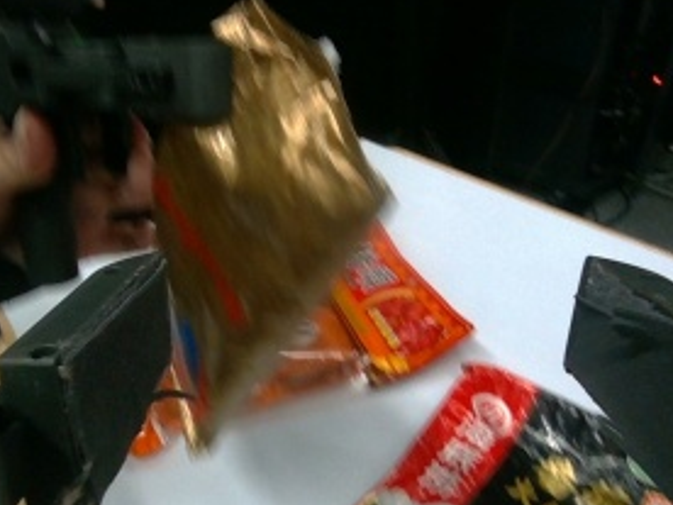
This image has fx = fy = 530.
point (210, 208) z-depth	173 mm.
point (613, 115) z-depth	1689 mm.
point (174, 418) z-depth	347 mm.
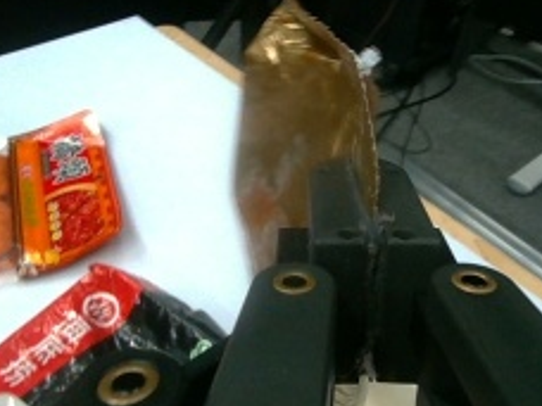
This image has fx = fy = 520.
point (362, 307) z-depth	82 mm.
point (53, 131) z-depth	536 mm.
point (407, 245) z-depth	79 mm.
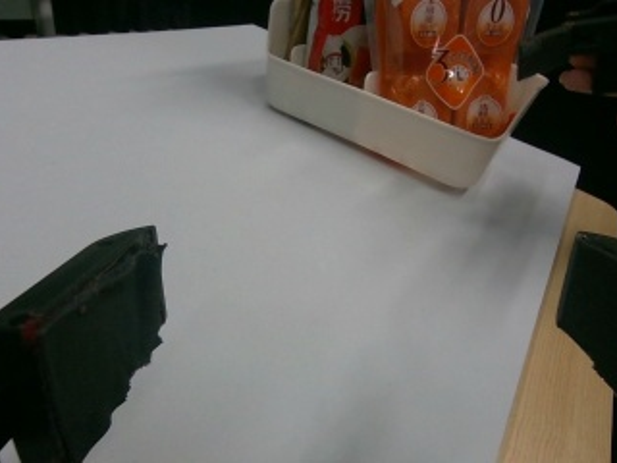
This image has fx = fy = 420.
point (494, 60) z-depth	322 mm.
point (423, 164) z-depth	342 mm.
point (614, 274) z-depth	72 mm.
